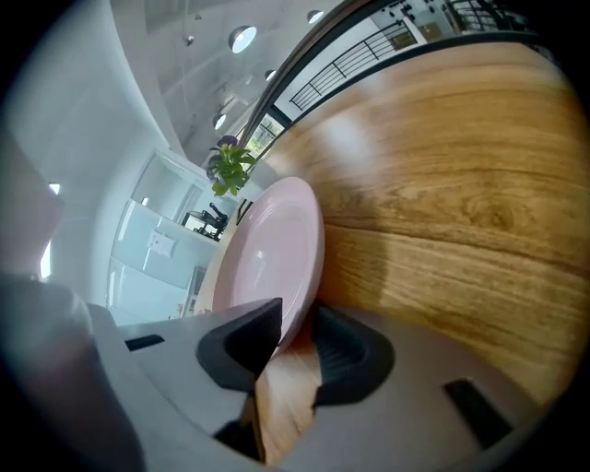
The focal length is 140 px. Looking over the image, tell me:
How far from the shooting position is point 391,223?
91 millimetres

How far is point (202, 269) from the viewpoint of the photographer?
2.237m

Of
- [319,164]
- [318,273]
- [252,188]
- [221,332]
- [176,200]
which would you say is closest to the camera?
[221,332]

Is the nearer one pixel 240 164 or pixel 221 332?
pixel 221 332

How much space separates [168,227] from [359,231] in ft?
9.368

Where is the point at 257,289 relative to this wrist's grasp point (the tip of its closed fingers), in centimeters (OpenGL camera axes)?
(-4.5, -2.4, -6.6)

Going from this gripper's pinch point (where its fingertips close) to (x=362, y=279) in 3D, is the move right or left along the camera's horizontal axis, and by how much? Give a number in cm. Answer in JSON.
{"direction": "right", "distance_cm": 5.4}

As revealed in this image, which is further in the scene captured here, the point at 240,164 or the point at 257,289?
the point at 240,164

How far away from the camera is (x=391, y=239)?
87mm

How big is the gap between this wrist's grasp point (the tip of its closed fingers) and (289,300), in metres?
0.032

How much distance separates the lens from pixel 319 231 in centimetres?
10.8

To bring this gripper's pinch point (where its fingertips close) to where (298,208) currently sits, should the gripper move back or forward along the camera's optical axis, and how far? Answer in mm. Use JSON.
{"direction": "forward", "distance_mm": 55}

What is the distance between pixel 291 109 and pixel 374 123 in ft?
22.443

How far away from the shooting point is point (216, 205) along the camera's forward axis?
4.074 metres

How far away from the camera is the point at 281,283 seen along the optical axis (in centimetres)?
14.8

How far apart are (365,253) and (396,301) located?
0.133 ft

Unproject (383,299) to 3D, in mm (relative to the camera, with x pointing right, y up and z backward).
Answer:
(55, -43, -74)

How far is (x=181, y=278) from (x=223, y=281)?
2.784 meters

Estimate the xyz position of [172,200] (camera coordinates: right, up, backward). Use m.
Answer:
(-3.619, 0.897, -3.215)

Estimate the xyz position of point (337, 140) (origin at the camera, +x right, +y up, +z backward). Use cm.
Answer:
(6.8, 15.0, -20.1)

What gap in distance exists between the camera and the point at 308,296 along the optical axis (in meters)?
0.099

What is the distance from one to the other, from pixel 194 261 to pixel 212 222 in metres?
2.037

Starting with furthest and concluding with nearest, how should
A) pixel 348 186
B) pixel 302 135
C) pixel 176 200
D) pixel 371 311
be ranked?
pixel 176 200 → pixel 302 135 → pixel 348 186 → pixel 371 311

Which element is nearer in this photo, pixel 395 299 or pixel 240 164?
pixel 395 299

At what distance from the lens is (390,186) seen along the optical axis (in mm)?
102

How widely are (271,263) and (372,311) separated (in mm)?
127

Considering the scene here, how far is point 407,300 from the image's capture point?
63mm
